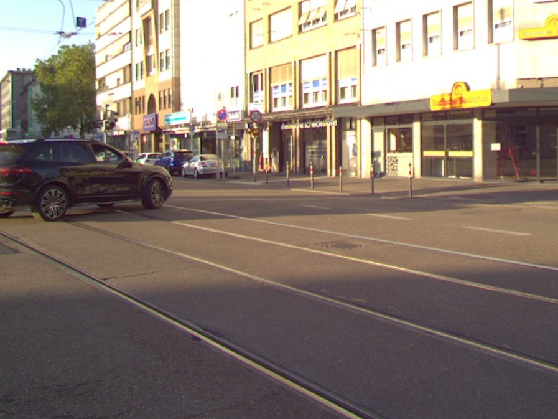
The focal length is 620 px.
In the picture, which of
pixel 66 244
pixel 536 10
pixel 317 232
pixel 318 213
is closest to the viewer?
pixel 66 244

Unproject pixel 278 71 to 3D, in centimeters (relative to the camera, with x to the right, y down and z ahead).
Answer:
(0, -798, 3647)

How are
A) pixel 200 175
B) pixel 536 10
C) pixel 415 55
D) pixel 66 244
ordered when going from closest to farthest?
pixel 66 244
pixel 536 10
pixel 415 55
pixel 200 175

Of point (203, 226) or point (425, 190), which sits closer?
point (203, 226)

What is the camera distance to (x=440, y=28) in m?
23.5

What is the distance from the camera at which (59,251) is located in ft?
32.0

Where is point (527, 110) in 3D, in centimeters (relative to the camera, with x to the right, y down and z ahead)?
(903, -346, 2163)

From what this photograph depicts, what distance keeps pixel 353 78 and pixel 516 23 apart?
1040cm

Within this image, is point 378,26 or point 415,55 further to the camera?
point 378,26

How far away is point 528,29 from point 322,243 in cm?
1404

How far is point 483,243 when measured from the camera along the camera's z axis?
9.25 metres

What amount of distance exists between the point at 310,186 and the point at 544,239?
1771 centimetres

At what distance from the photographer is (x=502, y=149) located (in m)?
22.3

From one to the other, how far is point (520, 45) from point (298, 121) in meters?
15.0

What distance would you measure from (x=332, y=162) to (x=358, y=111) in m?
5.64

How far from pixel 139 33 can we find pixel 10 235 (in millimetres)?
52307

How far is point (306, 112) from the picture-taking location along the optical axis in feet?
106

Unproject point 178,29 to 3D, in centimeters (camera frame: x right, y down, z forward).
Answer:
(-830, -1454, 5132)

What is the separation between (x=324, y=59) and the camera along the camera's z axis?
31.6 m

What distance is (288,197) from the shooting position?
2105 centimetres

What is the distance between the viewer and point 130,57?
207 ft

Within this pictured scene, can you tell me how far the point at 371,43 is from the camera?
90.9ft

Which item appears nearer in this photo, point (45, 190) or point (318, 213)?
point (45, 190)
